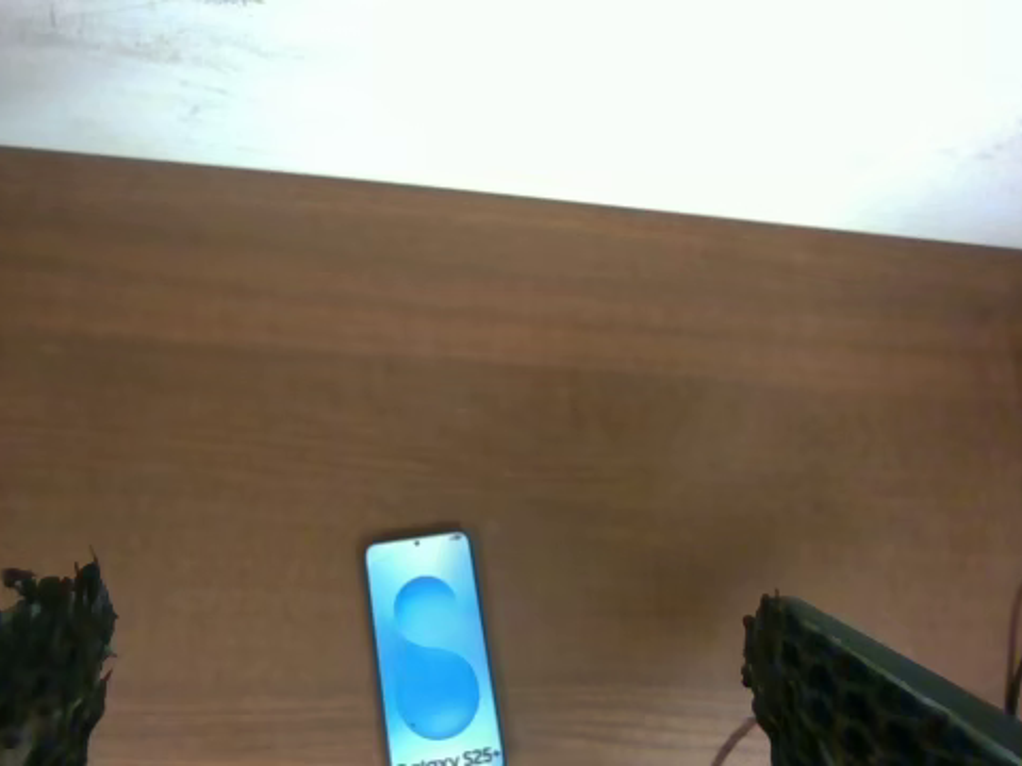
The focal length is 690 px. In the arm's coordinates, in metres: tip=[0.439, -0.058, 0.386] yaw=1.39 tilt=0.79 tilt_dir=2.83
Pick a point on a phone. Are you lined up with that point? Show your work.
Phone: at (437, 701)
Spot straight below the gripper: (363, 620)
Gap right in the picture: about 0.050 m
Gap up in the picture: about -0.050 m
Picture right, in the arm's axes = (cos(yaw), sin(yaw)) = (cos(1.39), sin(1.39)) = (0.180, 0.984)
Picture up, in the arm's axes = (-sin(yaw), cos(yaw)) = (-0.984, 0.180)
Move = gap right * picture right + gap up * picture up = 0.050 * (0.180, 0.984) + (-0.050) * (-0.984, 0.180) = (0.058, 0.040) m
Target = tip + move = (0.439, -0.058) + (0.058, 0.040) = (0.497, -0.018) m
Length of the move = sqrt(0.058^2 + 0.040^2) = 0.070 m
Lined up (within 0.02 m)? 0.070 >= 0.02, so no
